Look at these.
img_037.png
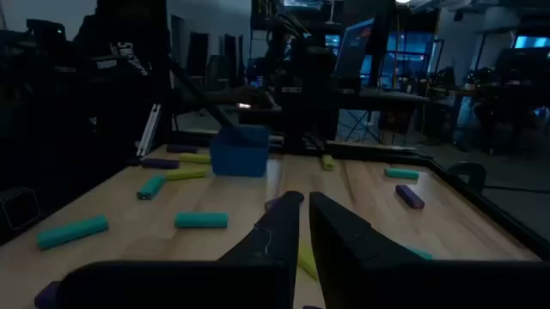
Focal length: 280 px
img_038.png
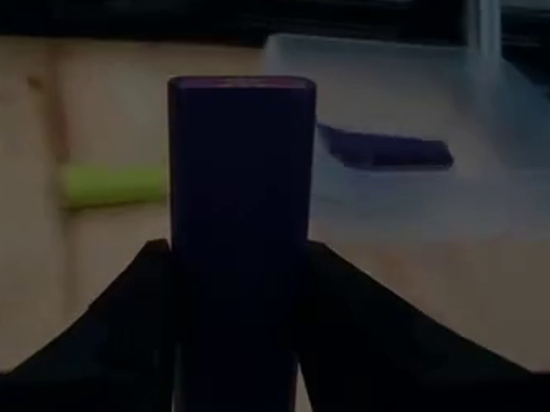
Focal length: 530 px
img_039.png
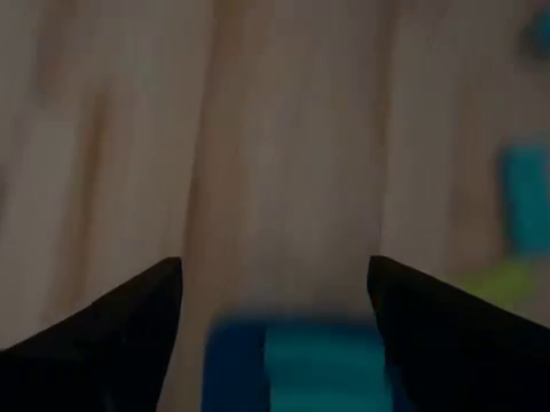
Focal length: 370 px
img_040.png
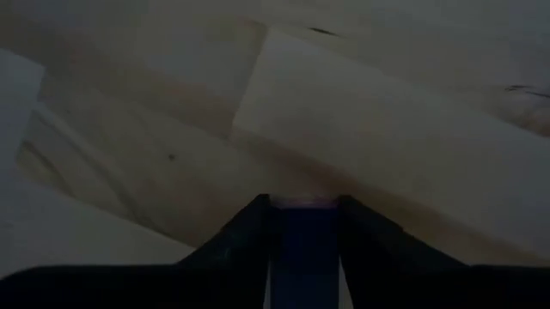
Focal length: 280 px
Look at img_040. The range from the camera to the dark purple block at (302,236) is 9.7 cm.
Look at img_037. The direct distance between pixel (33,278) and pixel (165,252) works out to 13.3 cm.
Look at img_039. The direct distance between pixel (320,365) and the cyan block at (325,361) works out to 0.4 cm.
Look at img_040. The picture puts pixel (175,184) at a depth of 10.6 cm.
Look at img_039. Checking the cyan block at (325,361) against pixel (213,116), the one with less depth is the cyan block at (325,361).
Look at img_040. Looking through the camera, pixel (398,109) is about 9.9 cm away.
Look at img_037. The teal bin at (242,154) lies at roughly 57.9 cm from the camera.
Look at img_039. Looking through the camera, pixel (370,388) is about 22.6 cm away.
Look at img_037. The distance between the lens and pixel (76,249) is 34.5 cm.
